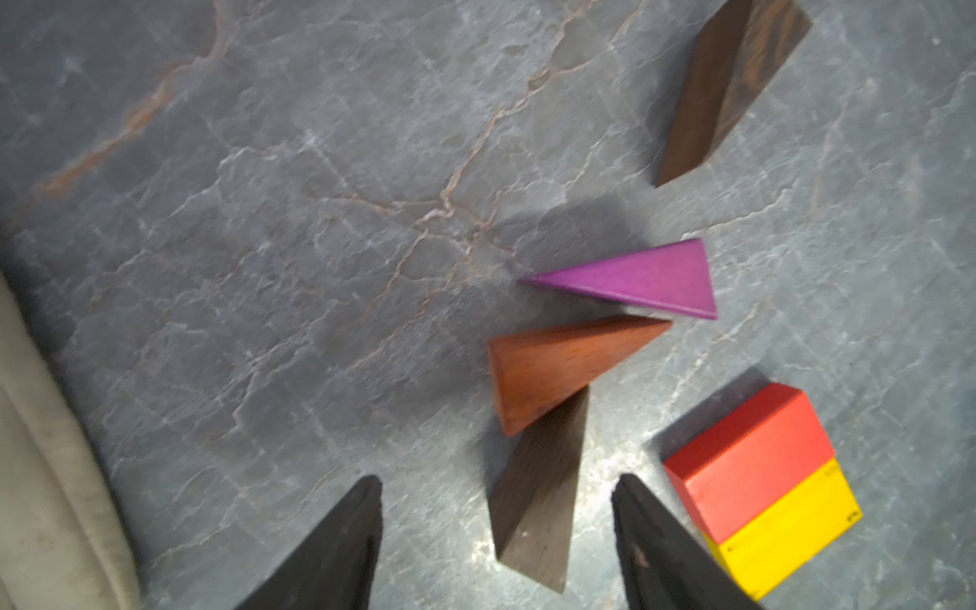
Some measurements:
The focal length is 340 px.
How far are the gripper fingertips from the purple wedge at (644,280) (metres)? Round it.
Around 0.08 metres to the purple wedge at (644,280).
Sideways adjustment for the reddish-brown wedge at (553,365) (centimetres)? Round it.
2 centimetres right or so.
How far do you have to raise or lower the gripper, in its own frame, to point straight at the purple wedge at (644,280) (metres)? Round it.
Move the gripper 0.04 metres up.
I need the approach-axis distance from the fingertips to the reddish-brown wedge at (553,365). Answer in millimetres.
25 millimetres more.
